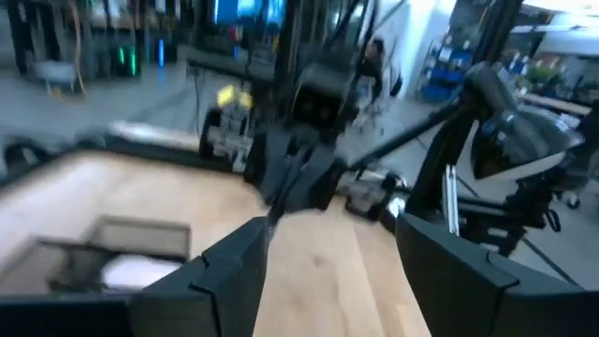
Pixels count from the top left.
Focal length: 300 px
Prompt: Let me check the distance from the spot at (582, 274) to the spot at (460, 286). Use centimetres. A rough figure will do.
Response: Best guess: 300 cm.

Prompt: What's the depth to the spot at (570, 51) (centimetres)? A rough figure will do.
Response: It's 418 cm away.

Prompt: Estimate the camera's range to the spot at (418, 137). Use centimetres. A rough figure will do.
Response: 60 cm from the camera.

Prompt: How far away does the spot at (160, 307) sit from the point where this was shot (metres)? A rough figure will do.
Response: Approximately 0.04 m.

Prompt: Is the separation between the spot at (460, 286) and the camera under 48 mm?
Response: no

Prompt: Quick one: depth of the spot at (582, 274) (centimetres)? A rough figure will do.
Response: The camera is 218 cm from the spot at (582, 274).

